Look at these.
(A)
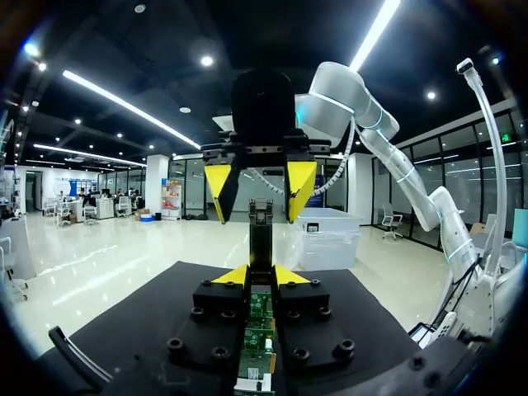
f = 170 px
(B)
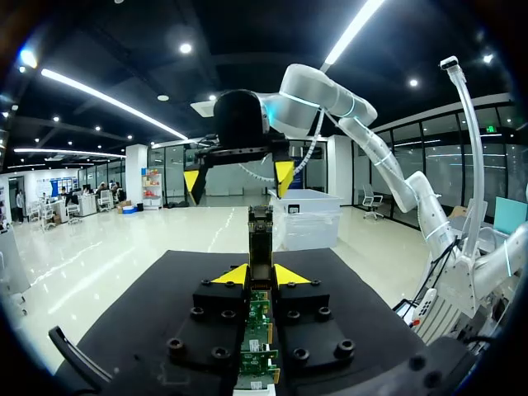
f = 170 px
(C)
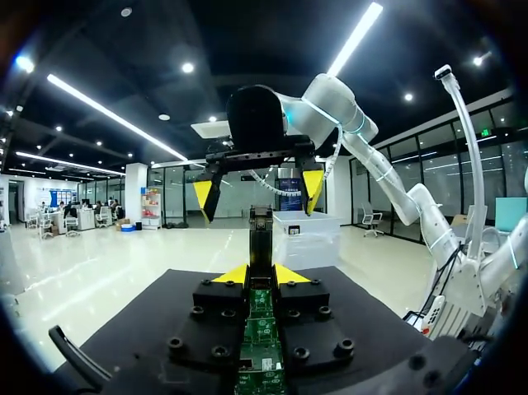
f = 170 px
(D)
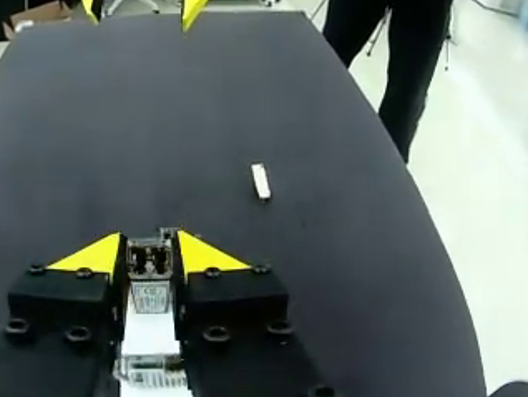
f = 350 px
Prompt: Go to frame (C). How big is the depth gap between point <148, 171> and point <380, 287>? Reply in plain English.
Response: Point <148, 171> is farther from the camera than point <380, 287> by 368 centimeters.

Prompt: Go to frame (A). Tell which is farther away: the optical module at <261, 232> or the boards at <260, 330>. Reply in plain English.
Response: From the camera's viewpoint, the farther of the optical module at <261, 232> and the boards at <260, 330> is the boards.

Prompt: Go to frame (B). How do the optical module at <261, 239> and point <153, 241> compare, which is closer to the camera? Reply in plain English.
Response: Of the optical module at <261, 239> and point <153, 241>, the one in front from the camera's view is the optical module at <261, 239>.

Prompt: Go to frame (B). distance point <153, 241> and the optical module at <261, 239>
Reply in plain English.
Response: The estimated distance from the optical module at <261, 239> to point <153, 241> is 327 centimeters.

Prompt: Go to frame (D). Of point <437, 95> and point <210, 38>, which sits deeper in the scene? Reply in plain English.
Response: Seen from the camera, of point <437, 95> and point <210, 38> the further one is point <437, 95>.

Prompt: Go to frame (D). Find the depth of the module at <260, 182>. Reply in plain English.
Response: The distance between the lens and the module at <260, 182> is 43 centimeters.

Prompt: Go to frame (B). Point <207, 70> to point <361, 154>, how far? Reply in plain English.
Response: The distance from point <207, 70> to point <361, 154> is 492 centimeters.

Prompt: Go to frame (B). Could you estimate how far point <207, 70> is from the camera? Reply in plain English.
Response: The depth of point <207, 70> is 202 centimeters.

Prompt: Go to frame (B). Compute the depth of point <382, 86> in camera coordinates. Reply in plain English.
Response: The camera sees point <382, 86> at a depth of 208 centimeters.

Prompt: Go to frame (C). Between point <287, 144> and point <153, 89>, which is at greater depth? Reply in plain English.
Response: Between point <287, 144> and point <153, 89>, the greater distance from the camera belongs to point <153, 89>.

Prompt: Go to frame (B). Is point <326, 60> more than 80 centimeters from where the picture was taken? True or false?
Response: true

